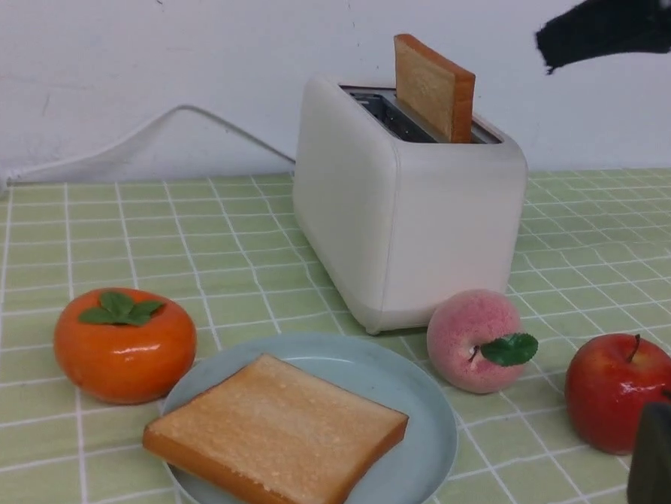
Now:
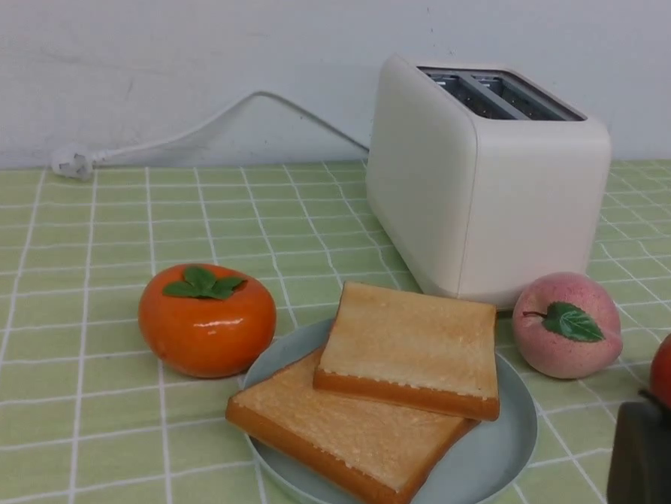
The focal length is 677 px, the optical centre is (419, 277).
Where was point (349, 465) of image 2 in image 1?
[267, 488]
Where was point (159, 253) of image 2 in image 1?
[77, 274]
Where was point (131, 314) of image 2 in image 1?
[46, 340]
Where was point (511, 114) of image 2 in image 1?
[431, 137]
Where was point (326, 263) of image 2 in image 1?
[252, 281]
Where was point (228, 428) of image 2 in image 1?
[147, 455]
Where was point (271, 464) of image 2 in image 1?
[190, 490]
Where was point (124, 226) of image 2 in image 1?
[40, 246]
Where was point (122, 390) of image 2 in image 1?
[37, 419]
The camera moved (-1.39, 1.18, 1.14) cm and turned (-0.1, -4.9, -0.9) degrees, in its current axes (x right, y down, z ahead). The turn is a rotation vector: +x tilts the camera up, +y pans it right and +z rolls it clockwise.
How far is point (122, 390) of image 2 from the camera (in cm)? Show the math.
Same point in image 1: (37, 419)
Lens distortion: small
Without the rotation = (37, 419) rotated by (0.1, 4.9, 0.9) degrees = (108, 406)
Shift in y = 406 - 390 = 16 px
Pixels from centre = 406 - 277 = 129 px
Depth = (focal length * move down - pixels from centre * move ahead) / shift = (677 * 1.18 - 129 * 1.14) / 16 = (798.86 - 147.06) / 16 = 651.8 / 16 = 40.7 cm
